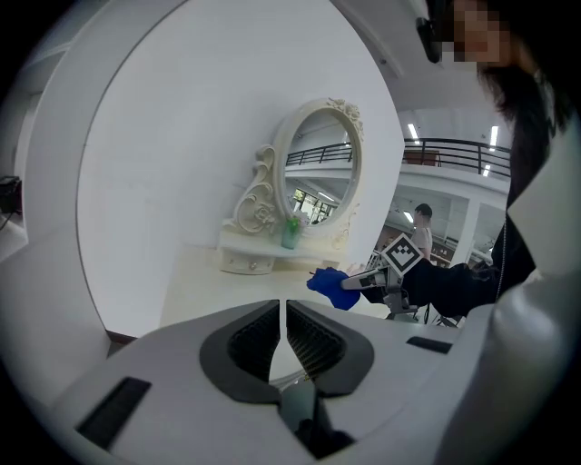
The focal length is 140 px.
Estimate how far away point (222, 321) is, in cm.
6.7
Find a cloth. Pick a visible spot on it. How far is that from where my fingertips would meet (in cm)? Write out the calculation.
Where the fingertips would meet: pixel (296, 293), depth: about 11.0 cm
Cloth: pixel (332, 286), depth: about 32.1 cm
Forward = object depth - fingertip depth = 32.1 - 11.0 = 21.1 cm
Right of the fingertips: about 10.6 cm
Down from the fingertips: about 8.7 cm
Straight-line distance = sqrt(forward^2 + right^2 + down^2) = sqrt(21.1^2 + 10.6^2 + 8.7^2) = 25.2 cm
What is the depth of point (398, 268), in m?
0.219
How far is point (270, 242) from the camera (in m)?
0.522
